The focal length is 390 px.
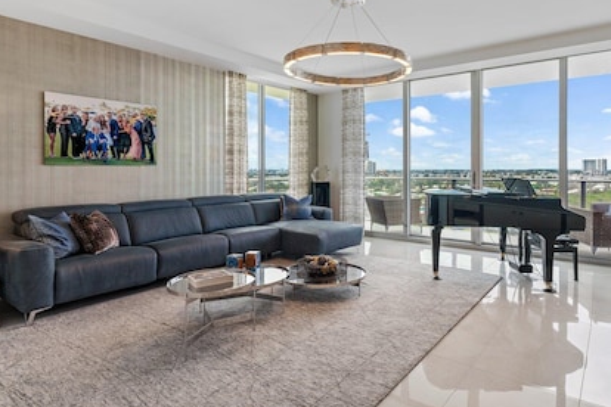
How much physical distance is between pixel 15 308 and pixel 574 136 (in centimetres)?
628

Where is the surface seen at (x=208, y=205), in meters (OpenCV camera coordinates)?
(-1.26, 0.00, 5.61)

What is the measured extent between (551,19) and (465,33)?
93cm

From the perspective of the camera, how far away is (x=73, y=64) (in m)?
4.60

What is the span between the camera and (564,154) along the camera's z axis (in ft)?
15.5

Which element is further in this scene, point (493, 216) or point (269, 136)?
point (269, 136)

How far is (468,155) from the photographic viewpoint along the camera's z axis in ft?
18.6

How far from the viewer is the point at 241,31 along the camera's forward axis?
4633mm

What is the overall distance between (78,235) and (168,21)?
2402 mm

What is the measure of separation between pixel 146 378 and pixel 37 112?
3248 millimetres

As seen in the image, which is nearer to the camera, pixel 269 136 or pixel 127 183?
pixel 127 183

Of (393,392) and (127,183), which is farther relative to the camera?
(127,183)

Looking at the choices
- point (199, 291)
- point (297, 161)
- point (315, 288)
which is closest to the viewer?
point (199, 291)

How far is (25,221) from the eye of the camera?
13.3 ft

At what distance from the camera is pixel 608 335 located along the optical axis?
272cm

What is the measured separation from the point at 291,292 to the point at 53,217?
94.2 inches

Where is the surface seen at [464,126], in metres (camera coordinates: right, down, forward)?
(2.49, -1.21, 5.70)

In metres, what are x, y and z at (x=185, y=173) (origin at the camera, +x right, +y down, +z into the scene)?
(-1.61, -0.45, 5.71)

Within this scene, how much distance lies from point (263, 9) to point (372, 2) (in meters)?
1.12

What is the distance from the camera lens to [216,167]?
608 cm

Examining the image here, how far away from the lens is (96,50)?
4757 mm

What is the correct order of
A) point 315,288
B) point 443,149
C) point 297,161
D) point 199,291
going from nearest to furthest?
point 199,291
point 315,288
point 443,149
point 297,161

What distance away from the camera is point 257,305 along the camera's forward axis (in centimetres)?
374
